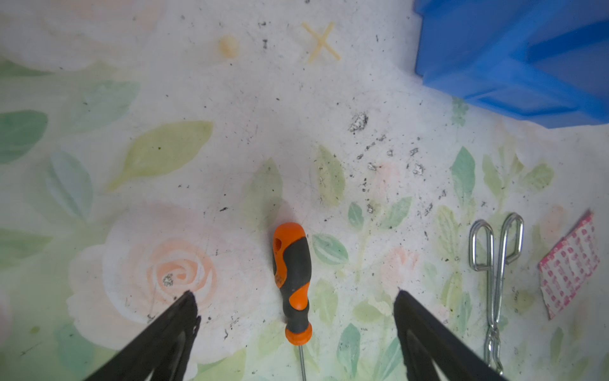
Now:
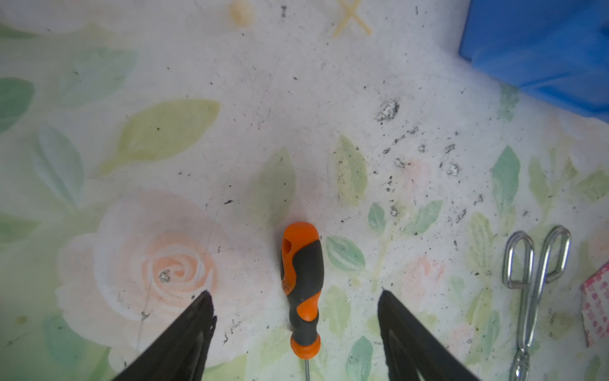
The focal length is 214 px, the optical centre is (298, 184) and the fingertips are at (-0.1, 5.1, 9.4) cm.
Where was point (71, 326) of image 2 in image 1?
[81, 333]
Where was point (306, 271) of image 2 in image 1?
[295, 264]
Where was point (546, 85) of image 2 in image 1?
[484, 96]
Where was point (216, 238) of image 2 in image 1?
[214, 242]
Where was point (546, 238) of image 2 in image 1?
[503, 224]
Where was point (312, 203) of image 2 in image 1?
[298, 205]
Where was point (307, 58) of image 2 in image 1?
[287, 82]
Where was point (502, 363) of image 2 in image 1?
[476, 339]
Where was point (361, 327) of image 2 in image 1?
[348, 315]
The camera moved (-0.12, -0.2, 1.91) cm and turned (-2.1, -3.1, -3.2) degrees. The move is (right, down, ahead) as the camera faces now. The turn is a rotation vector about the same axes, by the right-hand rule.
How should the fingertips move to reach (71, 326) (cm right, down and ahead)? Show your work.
In image 1: (81, 333)
Lens distortion: small
With the camera's turn undone = (81, 333) rotated by (2.1, 3.1, 3.2) degrees = (101, 303)
Disparity in x = 101 - 71 = 30 px
Pixels from centre = 101 - 298 = -197 px
Depth = (focal length * move right - pixels from centre * move ahead) / disparity = (214 * (-0.12) - (-197) * 1.91) / 30 = (-25.68 - (-376.27)) / 30 = 350.59 / 30 = 11.7 cm
Right of the camera ≈ -12.4 cm
Down from the camera ≈ 7.3 cm
From the fingertips = (right, down, depth) - fingertips = (-12.4, 7.3, 11.7) - (-0.1, 5.1, 9.4) = (-12.3, 2.2, 2.3) cm
Would closing now pinch that exact spot? no
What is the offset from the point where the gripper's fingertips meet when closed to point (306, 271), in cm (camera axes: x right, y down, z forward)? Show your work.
In image 1: (295, 264)
Lens distortion: small
With the camera's turn undone = (295, 264) rotated by (2.1, 3.1, 3.2) degrees = (302, 255)
Disparity in y = 255 - 271 = -16 px
Pixels from centre = 255 - 184 = 71 px
Depth = (focal length * move down - pixels from centre * move ahead) / disparity = (214 * (-0.2) - 71 * 1.91) / (-16) = (-42.8 - 135.61) / (-16) = -178.41 / (-16) = 11.2 cm
Right of the camera ≈ 0.4 cm
Down from the camera ≈ 4.3 cm
From the fingertips = (right, down, depth) - fingertips = (0.4, 4.3, 11.2) - (-0.1, 5.1, 9.4) = (0.5, -0.8, 1.8) cm
Would closing now pinch that exact spot? no
